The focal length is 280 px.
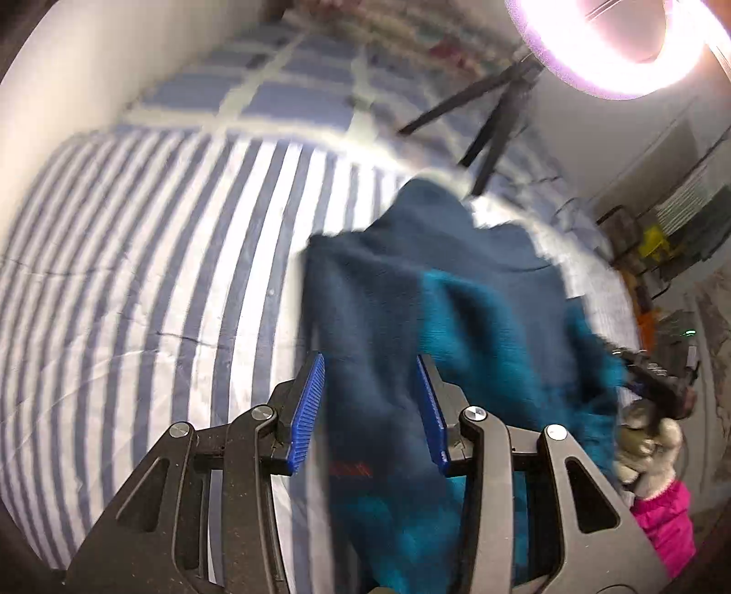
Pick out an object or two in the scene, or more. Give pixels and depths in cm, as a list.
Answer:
- striped bed (137, 274): 12.0 cm

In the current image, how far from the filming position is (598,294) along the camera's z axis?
0.358 metres

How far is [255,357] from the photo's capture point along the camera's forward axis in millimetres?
133

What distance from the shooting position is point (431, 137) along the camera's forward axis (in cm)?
32.7

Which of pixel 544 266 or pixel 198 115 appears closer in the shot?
pixel 198 115

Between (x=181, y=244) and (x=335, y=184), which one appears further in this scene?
(x=335, y=184)

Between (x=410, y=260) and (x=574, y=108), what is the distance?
1785 millimetres

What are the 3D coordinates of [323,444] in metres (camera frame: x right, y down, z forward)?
(-0.022, 0.079, 0.126)

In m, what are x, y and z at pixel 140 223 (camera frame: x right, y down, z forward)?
(-0.144, -0.042, 0.132)

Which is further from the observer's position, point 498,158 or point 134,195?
point 498,158

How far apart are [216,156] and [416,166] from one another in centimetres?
19.5

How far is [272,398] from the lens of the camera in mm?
85

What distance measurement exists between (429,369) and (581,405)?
0.212 m

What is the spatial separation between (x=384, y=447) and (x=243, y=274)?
11.7cm

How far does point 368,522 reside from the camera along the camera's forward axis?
97mm

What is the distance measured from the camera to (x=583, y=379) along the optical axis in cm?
19.9

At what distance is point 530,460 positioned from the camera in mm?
60

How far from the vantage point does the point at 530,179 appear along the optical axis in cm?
43.4
